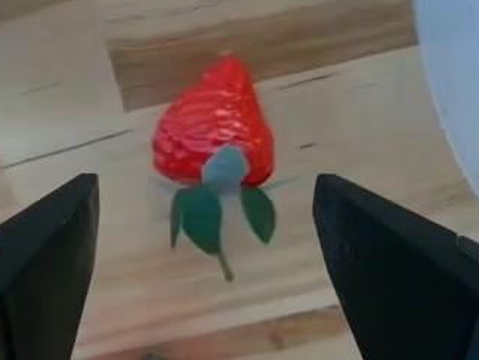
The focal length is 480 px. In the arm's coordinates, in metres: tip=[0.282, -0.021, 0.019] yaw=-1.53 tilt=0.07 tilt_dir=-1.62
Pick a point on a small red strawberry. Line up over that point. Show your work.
Small red strawberry: pixel (213, 126)
Going straight down, the gripper lands at: (207, 162)
Error right in the image: about 0.001 m
Error up in the image: about 0.010 m
Image right, in the arm's axes = (cos(yaw), sin(yaw)) = (cos(-1.53), sin(-1.53)) = (0.041, -0.999)
Image up, in the arm's axes = (-sin(yaw), cos(yaw)) = (0.999, 0.041)
Move = error right * image right + error up * image up = 0.001 * (0.041, -0.999) + 0.010 * (0.999, 0.041) = (0.010, -0.001) m
Target = tip + move = (0.282, -0.021) + (0.010, -0.001) = (0.292, -0.022) m
Length of the move = sqrt(0.010^2 + (-0.001)^2) = 0.010 m
Lined up before the move (within 0.02 m)? 0.010 < 0.02, so yes
